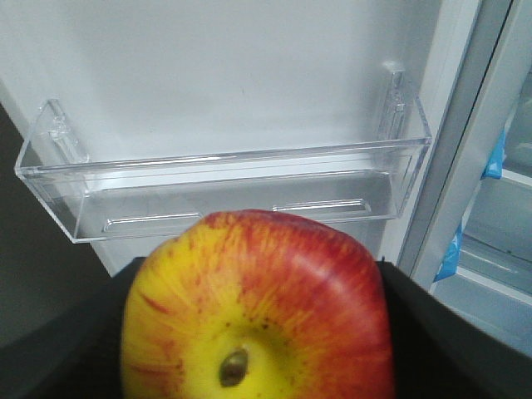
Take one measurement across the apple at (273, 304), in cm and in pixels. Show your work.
True span ≈ 5.8 cm
Endpoints: (125, 304), (385, 304)
Span in the image = 385 − 125 = 260 px
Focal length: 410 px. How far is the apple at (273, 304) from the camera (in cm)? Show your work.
Distance from the camera = focal length × true span ÷ span in the image = 410 × 5.8 ÷ 260 = 9.1 cm
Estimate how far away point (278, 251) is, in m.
0.09
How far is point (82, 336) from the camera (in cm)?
7.7
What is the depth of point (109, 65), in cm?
29.9
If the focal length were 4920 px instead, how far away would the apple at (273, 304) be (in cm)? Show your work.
Distance from the camera = focal length × true span ÷ span in the image = 4920 × 5.8 ÷ 260 = 109.8 cm
